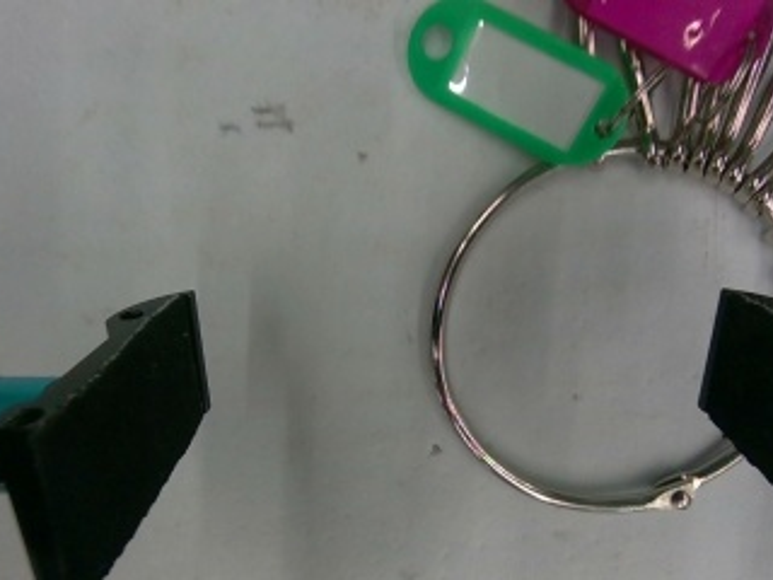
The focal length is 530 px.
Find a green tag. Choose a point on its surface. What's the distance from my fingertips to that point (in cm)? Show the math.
Where the fingertips would meet: pixel (437, 320), depth ≈ 11.2 cm
Green tag: pixel (510, 78), depth ≈ 10.8 cm
Ahead = object depth - fingertip depth = 10.8 - 11.2 = -0.4 cm
Right of the fingertips ≈ 1.5 cm
Down from the fingertips ≈ -5.0 cm
Straight-line distance = √(ahead² + right² + down²) = √((-0.4)² + 1.5² + (-5.0)²) = 5.2 cm
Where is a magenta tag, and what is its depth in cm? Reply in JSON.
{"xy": [692, 32], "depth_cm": 10.5}
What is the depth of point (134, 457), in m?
0.067
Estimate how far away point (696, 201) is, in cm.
12.1
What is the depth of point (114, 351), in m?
0.066
